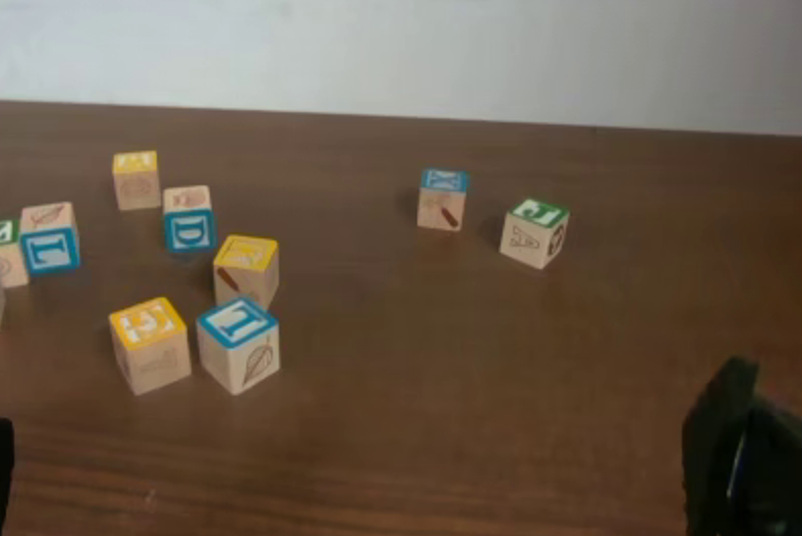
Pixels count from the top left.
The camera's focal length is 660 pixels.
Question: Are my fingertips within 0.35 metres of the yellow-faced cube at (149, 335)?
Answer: Yes.

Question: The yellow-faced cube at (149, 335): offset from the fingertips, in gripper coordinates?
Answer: 0.081 metres to the left; 0.124 metres down; 0.189 metres forward.

